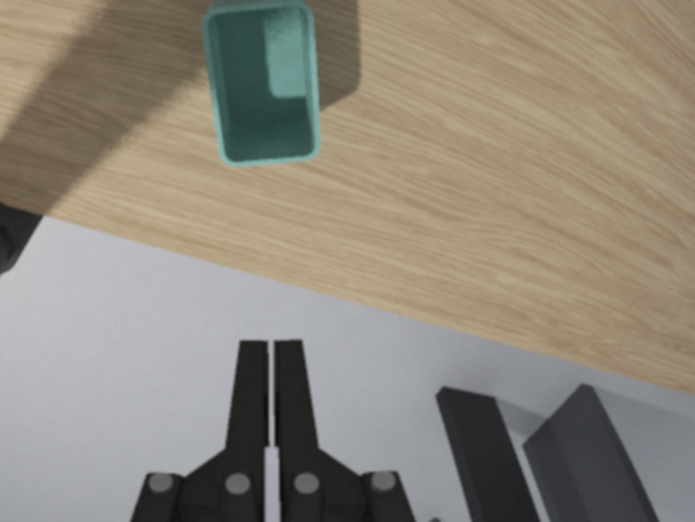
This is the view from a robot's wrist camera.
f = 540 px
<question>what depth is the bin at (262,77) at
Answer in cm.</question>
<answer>43.2 centimetres</answer>
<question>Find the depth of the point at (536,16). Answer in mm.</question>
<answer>433 millimetres</answer>
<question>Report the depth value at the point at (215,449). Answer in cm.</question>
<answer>173.8 centimetres</answer>
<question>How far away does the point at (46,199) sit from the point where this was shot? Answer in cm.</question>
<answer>46.4 centimetres</answer>
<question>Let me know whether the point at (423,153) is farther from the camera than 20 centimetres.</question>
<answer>yes</answer>
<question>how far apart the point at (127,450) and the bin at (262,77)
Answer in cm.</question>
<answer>166.5 centimetres</answer>
